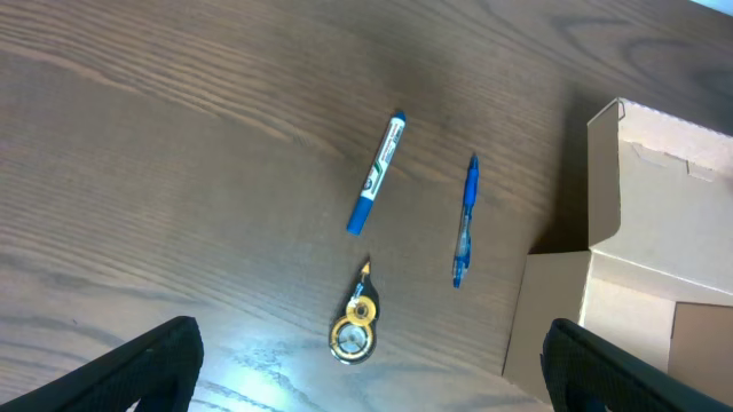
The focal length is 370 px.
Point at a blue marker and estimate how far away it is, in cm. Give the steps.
Location: (397, 121)
Opposite edges: (353, 232), (401, 113)
Size in the image = √((401 − 353)² + (232 − 113)²) = 128 px
Real size ≈ 13.9 cm
Distance from the camera = focal length × real size / size in the image = 370 × 13.9 / 128 = 40.2 cm
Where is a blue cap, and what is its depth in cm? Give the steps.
Location: (360, 213)
Opposite edges: (352, 232), (366, 198)
Size in the image = √((366 − 352)² + (232 − 198)²) = 37 px
Real size ≈ 3.7 cm
Distance from the camera = focal length × real size / size in the image = 370 × 3.7 / 37 = 37.0 cm
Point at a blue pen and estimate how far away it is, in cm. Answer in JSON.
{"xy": [462, 261], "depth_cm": 39.4}
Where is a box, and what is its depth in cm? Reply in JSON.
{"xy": [655, 262], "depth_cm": 31.5}
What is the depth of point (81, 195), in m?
0.359
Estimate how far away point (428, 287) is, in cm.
38.9
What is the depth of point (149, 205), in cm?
36.6
